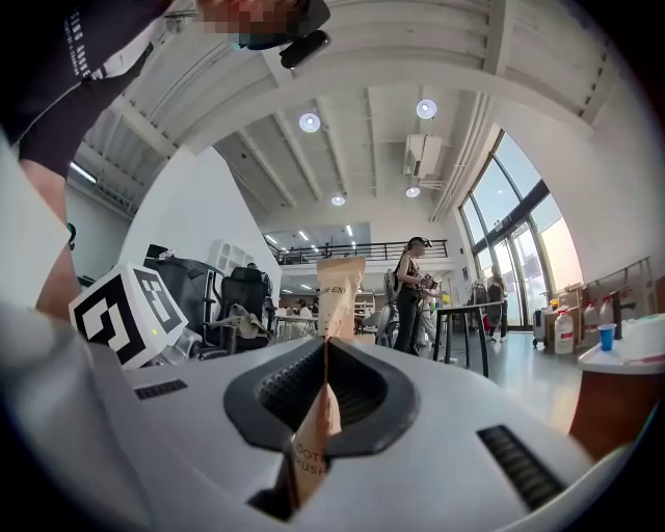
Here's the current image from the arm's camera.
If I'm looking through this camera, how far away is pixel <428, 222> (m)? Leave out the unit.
6.067

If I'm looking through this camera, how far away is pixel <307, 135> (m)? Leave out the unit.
4.607

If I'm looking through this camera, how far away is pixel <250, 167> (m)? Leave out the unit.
5.551

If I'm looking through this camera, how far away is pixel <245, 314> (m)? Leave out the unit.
1.420

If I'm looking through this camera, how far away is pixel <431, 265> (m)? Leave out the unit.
5.323

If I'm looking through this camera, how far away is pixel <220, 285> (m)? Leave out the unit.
1.510

